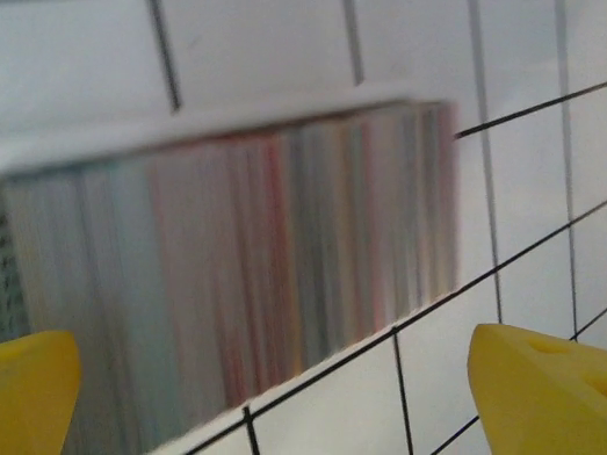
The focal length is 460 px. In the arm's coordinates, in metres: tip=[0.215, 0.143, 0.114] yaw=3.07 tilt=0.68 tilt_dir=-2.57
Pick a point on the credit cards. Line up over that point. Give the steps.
Credit cards: pixel (226, 247)
Going straight down, the gripper lands at: (181, 291)
Offset right in the image ~ 0.015 m
Offset up in the image ~ 0.011 m
Image right, in the arm's axes = (cos(yaw), sin(yaw)) = (cos(3.07), sin(3.07)) = (-0.997, 0.072)
Image up, in the arm's axes = (-sin(yaw), cos(yaw)) = (-0.072, -0.997)
Move = offset right * image right + offset up * image up = 0.015 * (-0.997, 0.072) + 0.011 * (-0.072, -0.997) = (-0.016, -0.010) m
Goal = tip + move = (0.215, 0.143) + (-0.016, -0.010) = (0.199, 0.133) m
Length of the move = sqrt((-0.016)**2 + (-0.010)**2) = 0.019 m
Lined up before moving (within 0.02 m)? 0.019 < 0.02, so yes
